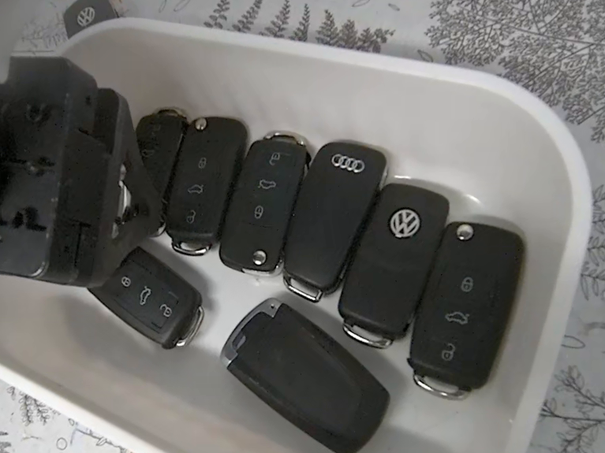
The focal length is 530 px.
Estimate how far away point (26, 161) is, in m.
0.172
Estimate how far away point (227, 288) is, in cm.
27.1
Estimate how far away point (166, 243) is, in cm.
28.8
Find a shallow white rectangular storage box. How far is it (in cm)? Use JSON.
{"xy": [480, 128], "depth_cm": 20.4}
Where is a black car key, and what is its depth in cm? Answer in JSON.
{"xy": [281, 355], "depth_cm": 23.8}
